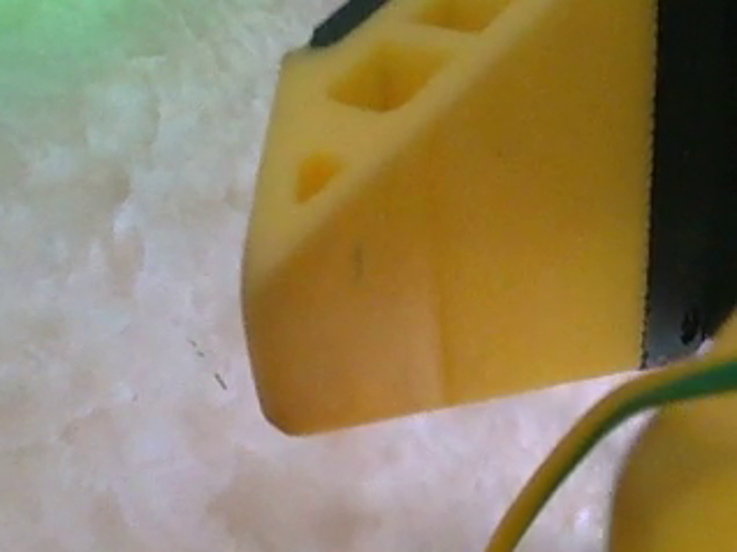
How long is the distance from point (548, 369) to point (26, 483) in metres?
0.197

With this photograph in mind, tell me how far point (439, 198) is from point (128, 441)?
0.225 metres

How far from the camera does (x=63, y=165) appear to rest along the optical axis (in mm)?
322

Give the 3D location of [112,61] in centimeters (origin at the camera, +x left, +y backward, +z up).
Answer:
(9.8, -36.4, 8.3)

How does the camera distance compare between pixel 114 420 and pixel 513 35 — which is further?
pixel 114 420

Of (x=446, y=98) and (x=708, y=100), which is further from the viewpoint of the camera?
(x=708, y=100)

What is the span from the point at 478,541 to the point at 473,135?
304 millimetres

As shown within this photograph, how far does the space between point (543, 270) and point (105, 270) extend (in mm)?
239

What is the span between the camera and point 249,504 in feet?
0.987

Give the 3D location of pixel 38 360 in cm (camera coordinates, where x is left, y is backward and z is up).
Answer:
(9.7, -28.0, -2.5)

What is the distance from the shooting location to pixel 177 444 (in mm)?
295

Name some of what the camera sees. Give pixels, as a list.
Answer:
- yellow-green cable [541,476]

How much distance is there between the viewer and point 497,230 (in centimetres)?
8.9

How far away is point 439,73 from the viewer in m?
0.085

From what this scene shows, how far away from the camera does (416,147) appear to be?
7.6 centimetres

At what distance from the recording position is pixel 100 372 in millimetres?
291

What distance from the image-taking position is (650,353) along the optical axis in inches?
4.78

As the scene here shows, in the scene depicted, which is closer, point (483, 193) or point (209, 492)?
point (483, 193)
